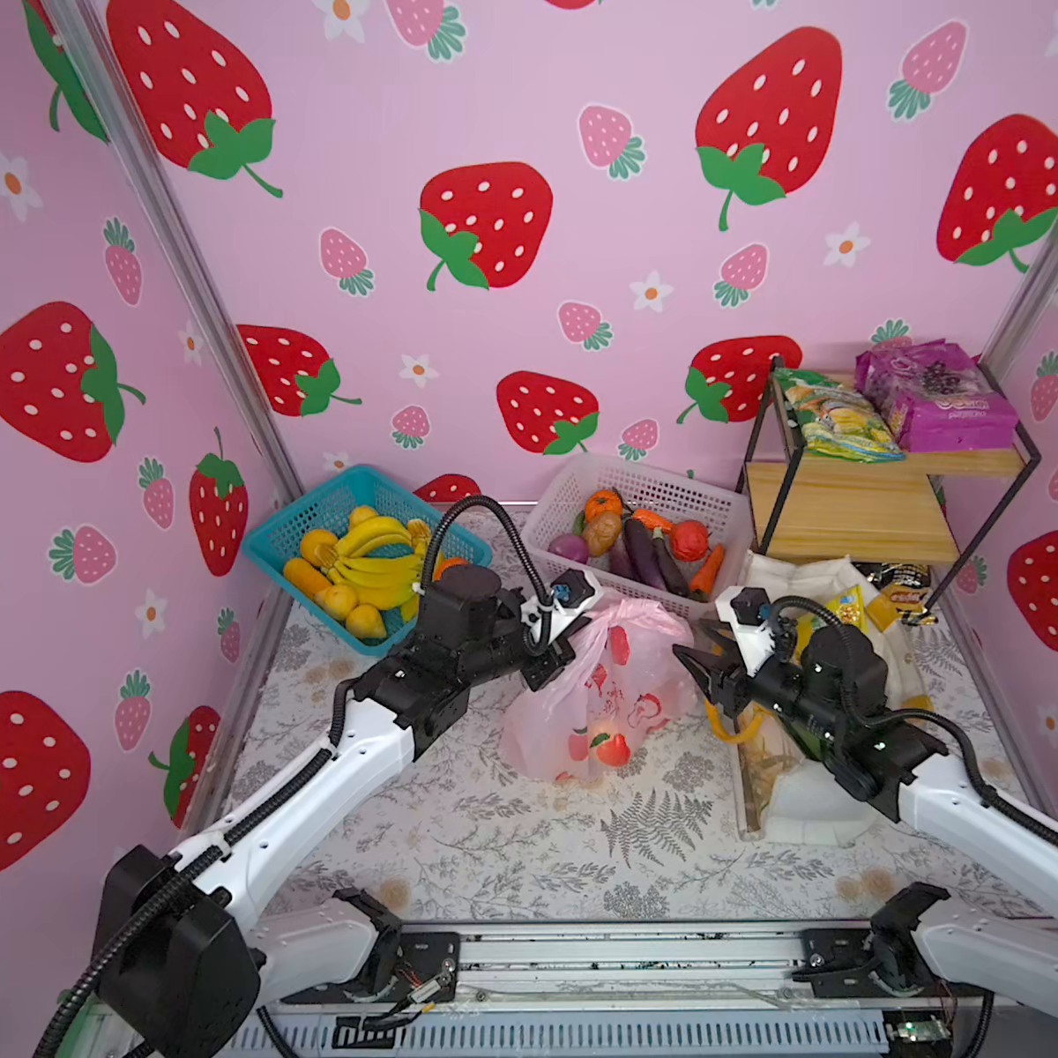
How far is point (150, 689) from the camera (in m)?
0.833
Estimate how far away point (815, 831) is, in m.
0.845
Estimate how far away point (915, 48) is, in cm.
73.7
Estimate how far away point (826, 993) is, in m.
0.738
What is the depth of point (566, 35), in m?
0.732
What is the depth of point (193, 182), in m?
0.828
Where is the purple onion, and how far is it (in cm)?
(572, 546), 111.6 cm
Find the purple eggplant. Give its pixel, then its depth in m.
(642, 559), 1.113 m
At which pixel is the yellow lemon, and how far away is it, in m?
(361, 620), 1.031 m
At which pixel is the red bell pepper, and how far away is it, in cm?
(690, 540), 109.2 cm
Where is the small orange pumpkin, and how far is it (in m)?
(602, 501), 1.177 m
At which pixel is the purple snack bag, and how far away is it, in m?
(935, 396), 0.801 m
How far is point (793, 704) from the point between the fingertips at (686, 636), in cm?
15.2
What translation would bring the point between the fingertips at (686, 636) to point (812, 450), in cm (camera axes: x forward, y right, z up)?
0.9, 15.5, 22.4
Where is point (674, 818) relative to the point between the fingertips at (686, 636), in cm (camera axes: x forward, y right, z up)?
9.7, 0.0, -25.7
